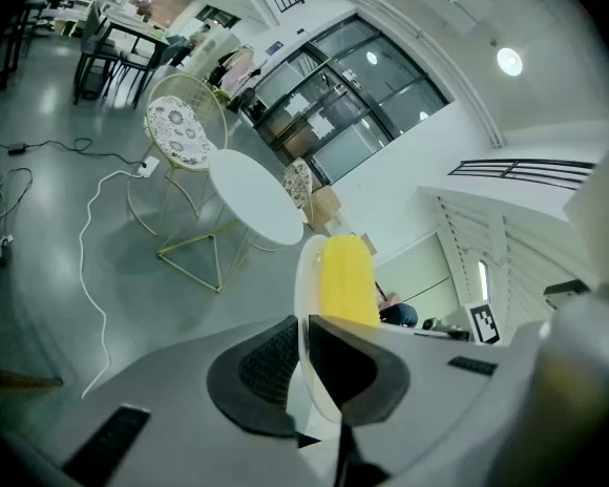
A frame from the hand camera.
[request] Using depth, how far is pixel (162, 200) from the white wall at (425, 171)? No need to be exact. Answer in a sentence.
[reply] The distance separating pixel (162, 200) and the white wall at (425, 171) is roughly 15 ft.
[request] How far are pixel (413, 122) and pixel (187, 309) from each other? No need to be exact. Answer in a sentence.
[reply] The Euclidean distance from pixel (413, 122) to pixel (187, 309) measures 16 ft.
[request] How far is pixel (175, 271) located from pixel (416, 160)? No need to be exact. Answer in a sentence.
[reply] Pixel (175, 271) and pixel (416, 160) sit about 14 ft from each other.
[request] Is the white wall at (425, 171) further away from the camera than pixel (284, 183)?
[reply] yes
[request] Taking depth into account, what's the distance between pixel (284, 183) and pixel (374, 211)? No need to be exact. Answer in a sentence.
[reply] The actual distance between pixel (284, 183) and pixel (374, 211) is close to 10 ft.
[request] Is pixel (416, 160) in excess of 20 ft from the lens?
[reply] no
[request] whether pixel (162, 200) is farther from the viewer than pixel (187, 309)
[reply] yes
